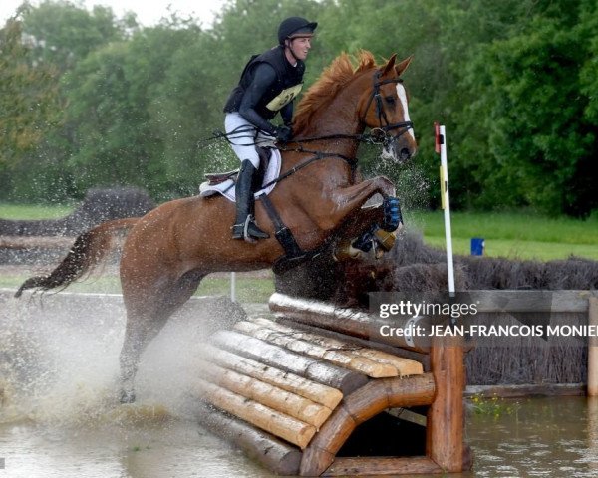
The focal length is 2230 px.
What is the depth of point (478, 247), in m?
19.859
